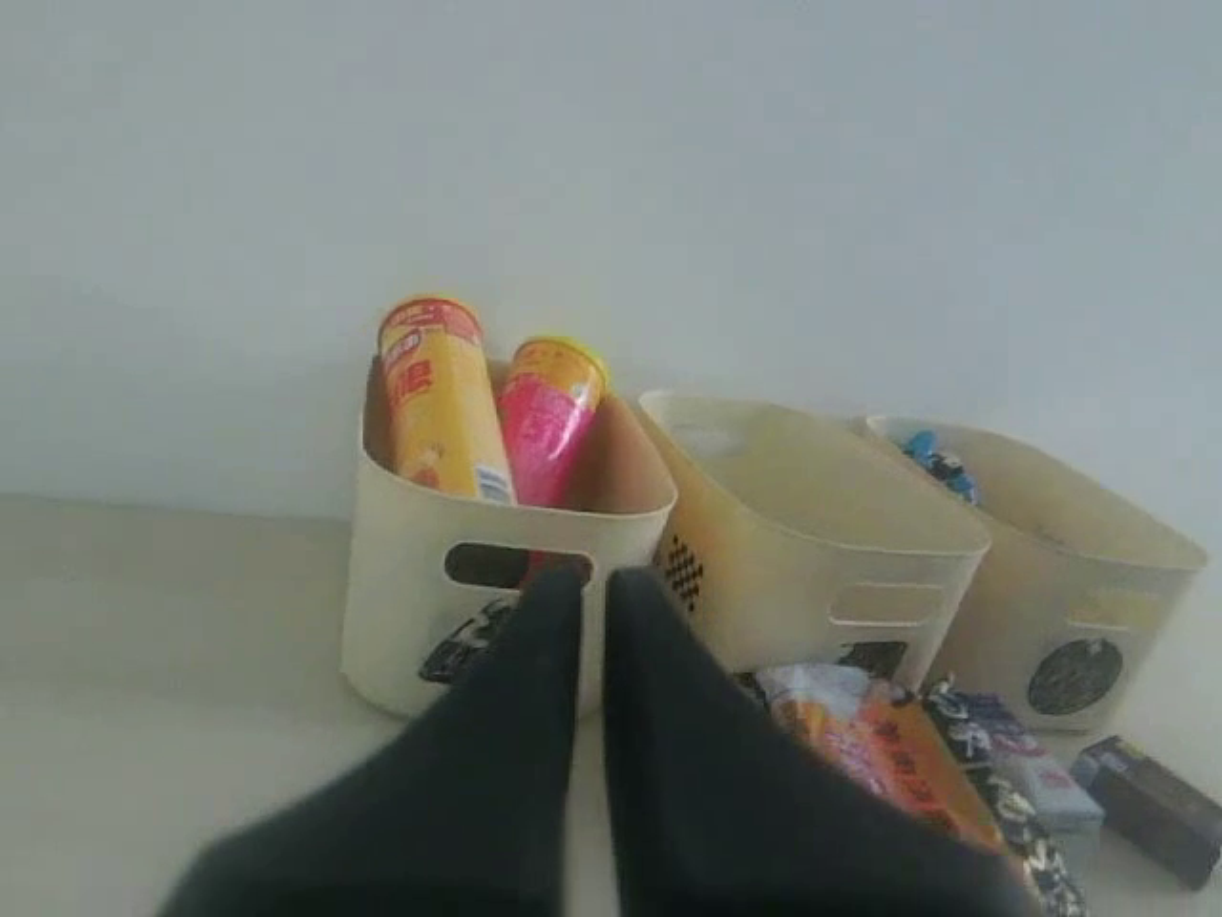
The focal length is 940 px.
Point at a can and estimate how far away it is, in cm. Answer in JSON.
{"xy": [430, 339], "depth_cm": 59.4}
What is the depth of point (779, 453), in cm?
74.0
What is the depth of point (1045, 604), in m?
0.596
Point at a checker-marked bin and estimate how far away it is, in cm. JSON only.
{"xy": [804, 549], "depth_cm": 51.4}
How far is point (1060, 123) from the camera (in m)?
0.692
